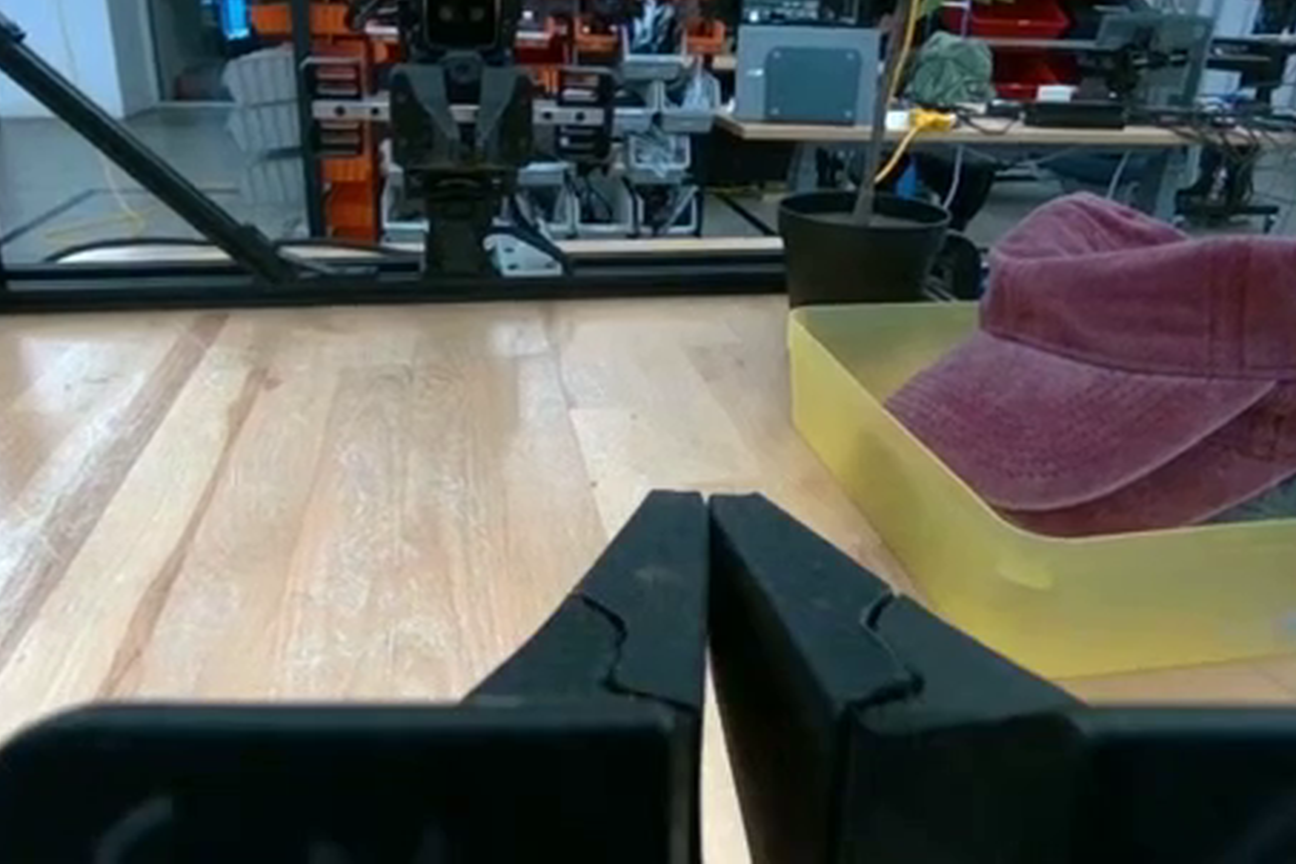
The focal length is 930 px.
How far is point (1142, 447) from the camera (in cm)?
37.1
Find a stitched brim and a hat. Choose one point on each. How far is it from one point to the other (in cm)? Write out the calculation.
Stitched brim: pixel (1048, 430), depth ≈ 38.3 cm
Hat: pixel (1182, 367), depth ≈ 37.1 cm
Gap across the image ≈ 5.5 cm
Depth gap = 38.3 - 37.1 = 1.2 cm
Distance = sqrt(gap across the image^2 + depth gap^2) = sqrt(5.5^2 + 1.2^2) = 5.6 cm
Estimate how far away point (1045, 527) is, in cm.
37.6
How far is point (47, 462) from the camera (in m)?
0.48
